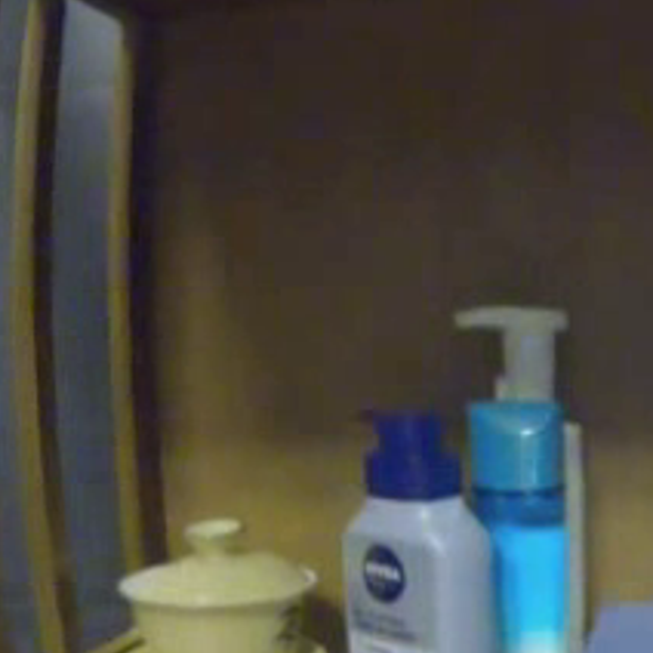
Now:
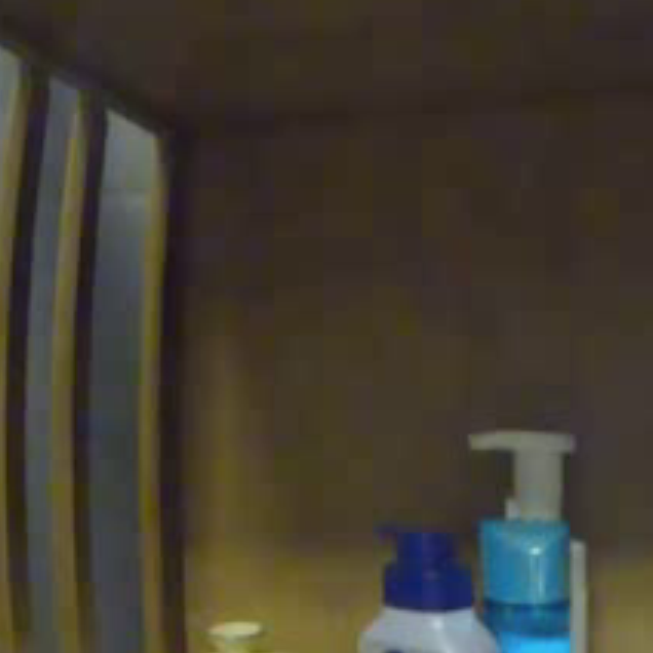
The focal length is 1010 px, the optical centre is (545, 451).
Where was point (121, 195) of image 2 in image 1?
[82, 82]
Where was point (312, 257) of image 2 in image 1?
[283, 136]
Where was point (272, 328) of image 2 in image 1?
[243, 211]
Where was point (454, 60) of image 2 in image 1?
out of view
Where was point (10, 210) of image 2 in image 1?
out of view
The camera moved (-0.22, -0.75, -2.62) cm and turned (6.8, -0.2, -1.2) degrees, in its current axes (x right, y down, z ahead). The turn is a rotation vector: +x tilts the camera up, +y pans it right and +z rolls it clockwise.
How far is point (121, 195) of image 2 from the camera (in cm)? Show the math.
Match in image 1: (82, 82)
Lens distortion: too large to triangulate
Depth ~ 46.0 cm
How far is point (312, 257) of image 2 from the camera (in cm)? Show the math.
Match in image 1: (283, 136)
Lens distortion: too large to triangulate
Depth ~ 49.2 cm
